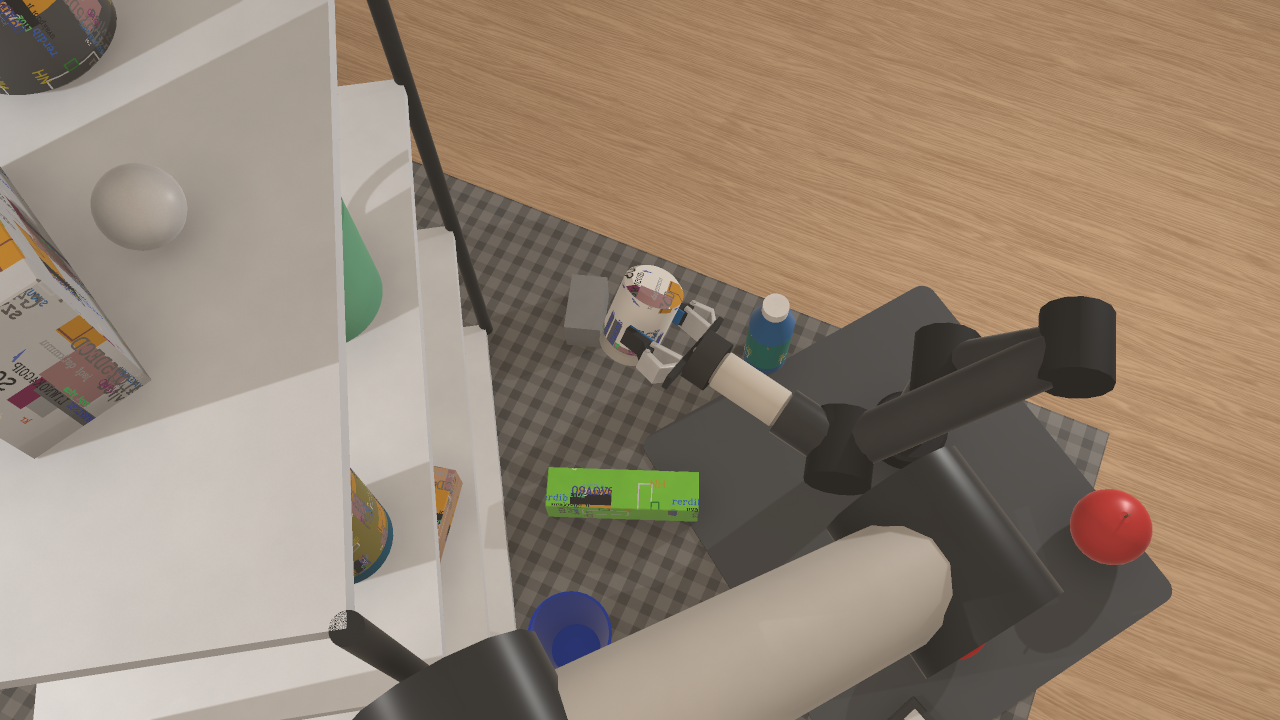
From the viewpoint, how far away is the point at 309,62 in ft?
1.853

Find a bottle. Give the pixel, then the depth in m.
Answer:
[769, 334], 1.151 m

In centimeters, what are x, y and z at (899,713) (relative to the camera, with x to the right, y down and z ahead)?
(27.0, 36.8, 105.8)

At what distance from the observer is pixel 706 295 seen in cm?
128.8

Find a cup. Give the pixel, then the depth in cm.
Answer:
[571,626], 111.2 cm

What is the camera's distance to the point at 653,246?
217.6cm

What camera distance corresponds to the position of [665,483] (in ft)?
3.729

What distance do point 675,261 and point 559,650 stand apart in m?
1.192

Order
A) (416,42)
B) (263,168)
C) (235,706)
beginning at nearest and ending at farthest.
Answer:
(263,168), (235,706), (416,42)

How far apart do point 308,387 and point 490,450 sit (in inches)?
28.07

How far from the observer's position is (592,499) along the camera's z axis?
3.707 ft

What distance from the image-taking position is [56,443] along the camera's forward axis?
1.542 feet

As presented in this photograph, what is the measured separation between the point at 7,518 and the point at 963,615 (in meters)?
0.512

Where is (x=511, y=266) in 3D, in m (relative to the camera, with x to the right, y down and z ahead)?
(-0.166, -0.121, 1.309)

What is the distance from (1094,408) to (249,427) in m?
1.877

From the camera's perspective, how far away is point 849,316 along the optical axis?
2.100 m

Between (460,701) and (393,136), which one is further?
(393,136)

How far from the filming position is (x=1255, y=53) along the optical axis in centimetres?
237.8

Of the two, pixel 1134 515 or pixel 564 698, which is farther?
pixel 1134 515
